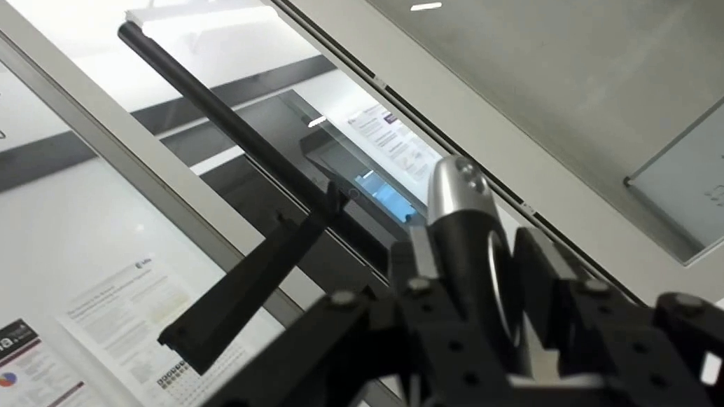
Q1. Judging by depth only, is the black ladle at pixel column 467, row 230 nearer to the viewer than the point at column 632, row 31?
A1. Yep.

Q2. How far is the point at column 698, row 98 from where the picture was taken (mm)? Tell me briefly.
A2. Approximately 1454 mm.

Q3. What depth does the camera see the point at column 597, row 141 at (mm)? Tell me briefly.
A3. Maybe 1597 mm.

